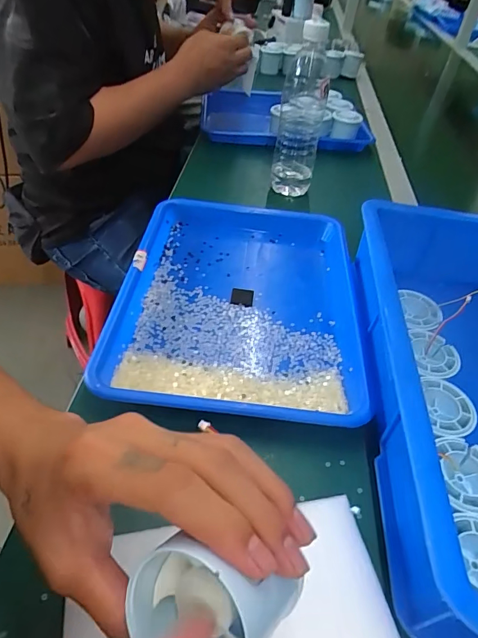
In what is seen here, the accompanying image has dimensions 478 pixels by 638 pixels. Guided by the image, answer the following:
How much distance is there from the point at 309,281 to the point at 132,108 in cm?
41.0

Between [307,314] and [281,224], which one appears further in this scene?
[281,224]

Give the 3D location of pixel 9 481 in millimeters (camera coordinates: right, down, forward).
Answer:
(-117, 82, 215)

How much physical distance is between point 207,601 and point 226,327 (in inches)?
11.98

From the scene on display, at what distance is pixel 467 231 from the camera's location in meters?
0.474

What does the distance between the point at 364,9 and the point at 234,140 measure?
5.762 ft

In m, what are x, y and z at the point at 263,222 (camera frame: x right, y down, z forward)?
(0.033, -0.130, 0.572)

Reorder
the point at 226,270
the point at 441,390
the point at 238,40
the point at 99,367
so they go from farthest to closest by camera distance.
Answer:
the point at 238,40 → the point at 226,270 → the point at 99,367 → the point at 441,390

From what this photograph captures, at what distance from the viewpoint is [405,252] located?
502 millimetres

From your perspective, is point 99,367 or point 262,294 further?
point 262,294

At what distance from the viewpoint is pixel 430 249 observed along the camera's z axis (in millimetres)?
496

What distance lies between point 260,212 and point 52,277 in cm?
107.5

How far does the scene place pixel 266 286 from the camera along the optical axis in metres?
0.504

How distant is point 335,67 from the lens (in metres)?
1.008

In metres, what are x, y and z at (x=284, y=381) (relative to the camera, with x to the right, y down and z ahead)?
(0.043, 0.059, 0.403)

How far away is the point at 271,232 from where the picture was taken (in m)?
0.572

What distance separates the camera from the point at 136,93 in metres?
0.644

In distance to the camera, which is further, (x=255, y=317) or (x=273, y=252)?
(x=273, y=252)

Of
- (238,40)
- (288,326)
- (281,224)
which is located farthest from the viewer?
(238,40)

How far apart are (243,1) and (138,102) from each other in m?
1.166

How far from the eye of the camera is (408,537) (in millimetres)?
288

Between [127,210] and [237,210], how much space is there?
29.8cm

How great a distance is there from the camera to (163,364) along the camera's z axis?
402mm
